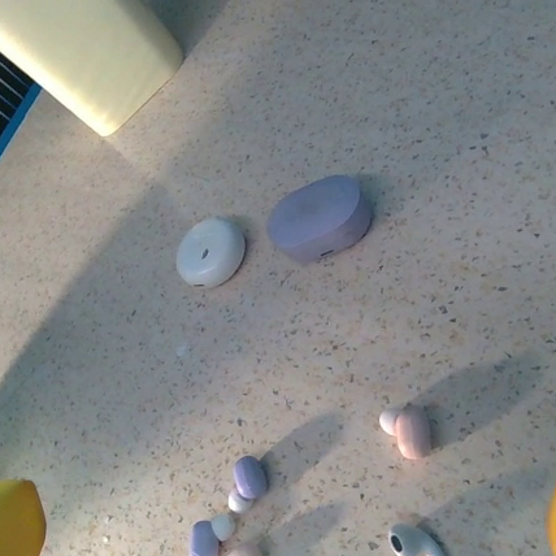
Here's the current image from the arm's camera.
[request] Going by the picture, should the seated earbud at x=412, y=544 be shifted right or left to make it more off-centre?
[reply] right
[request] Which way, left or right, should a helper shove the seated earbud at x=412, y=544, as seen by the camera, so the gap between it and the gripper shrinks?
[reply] left
